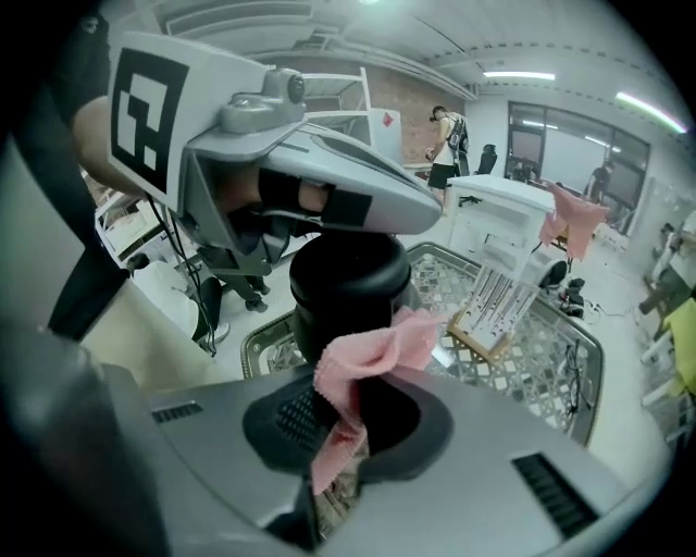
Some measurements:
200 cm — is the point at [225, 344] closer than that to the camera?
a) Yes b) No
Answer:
a
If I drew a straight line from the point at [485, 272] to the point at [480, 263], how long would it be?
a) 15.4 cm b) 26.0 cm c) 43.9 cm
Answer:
b
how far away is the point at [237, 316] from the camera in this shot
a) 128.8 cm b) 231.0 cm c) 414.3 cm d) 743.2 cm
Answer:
a
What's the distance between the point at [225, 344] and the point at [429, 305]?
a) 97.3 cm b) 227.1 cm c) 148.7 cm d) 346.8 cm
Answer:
c
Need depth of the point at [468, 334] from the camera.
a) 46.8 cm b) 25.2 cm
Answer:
b
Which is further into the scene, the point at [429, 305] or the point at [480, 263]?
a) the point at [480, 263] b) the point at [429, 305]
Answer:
a
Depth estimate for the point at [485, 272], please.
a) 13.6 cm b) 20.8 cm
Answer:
b
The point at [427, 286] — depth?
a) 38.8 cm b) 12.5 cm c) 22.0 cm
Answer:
a
